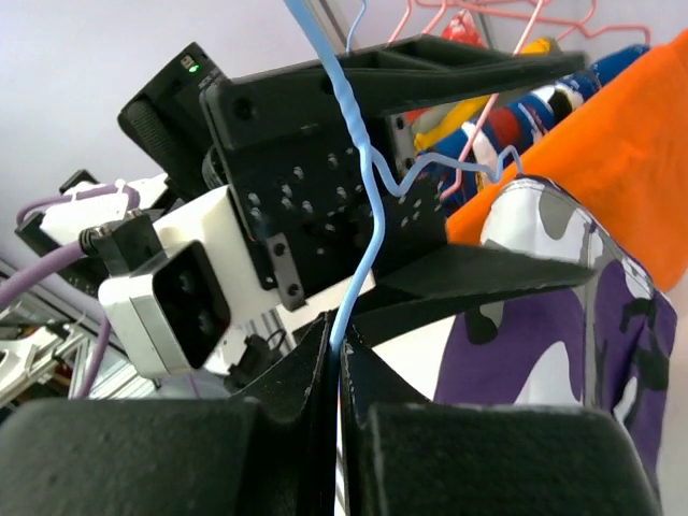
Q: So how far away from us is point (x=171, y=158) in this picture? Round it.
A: Along the camera's viewing axis, point (x=171, y=158) is 23 centimeters out.
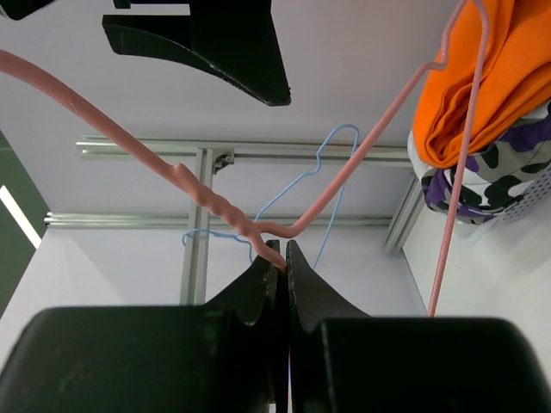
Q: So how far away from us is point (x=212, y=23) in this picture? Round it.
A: Along the camera's viewing axis, point (x=212, y=23) is 19 centimeters out.
